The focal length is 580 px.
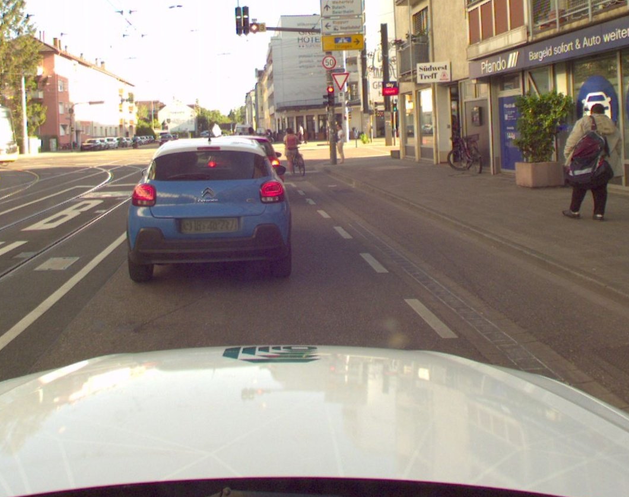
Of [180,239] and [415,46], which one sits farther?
[415,46]

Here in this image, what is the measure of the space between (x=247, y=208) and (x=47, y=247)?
371 centimetres

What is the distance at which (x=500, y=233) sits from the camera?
776 cm

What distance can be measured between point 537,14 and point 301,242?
23.3 feet

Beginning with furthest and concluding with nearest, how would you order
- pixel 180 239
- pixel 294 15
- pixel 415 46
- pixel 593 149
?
1. pixel 294 15
2. pixel 415 46
3. pixel 593 149
4. pixel 180 239

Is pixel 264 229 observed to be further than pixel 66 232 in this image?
No

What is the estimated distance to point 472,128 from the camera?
16.4 m

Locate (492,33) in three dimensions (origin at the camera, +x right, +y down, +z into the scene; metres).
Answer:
(4.06, -4.87, 12.94)

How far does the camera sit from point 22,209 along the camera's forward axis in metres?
11.8

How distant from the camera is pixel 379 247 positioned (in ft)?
25.4

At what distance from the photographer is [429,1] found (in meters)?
18.1

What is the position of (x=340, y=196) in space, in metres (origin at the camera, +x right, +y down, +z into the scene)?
(0.55, -1.20, 13.25)

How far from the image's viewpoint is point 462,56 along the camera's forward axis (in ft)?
53.5

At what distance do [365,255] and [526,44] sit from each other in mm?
7292

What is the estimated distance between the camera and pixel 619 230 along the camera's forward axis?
7477 millimetres

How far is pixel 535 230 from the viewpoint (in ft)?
25.7

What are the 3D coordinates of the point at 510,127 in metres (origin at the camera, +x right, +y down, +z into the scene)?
(4.73, -2.97, 14.26)

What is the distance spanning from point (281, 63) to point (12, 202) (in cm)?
6200

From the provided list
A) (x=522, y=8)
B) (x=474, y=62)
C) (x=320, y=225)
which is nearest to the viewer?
(x=320, y=225)

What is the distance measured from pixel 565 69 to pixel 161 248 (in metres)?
9.35

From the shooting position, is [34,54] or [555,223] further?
[34,54]

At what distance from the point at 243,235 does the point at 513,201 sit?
233 inches

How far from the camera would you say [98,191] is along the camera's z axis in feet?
49.5
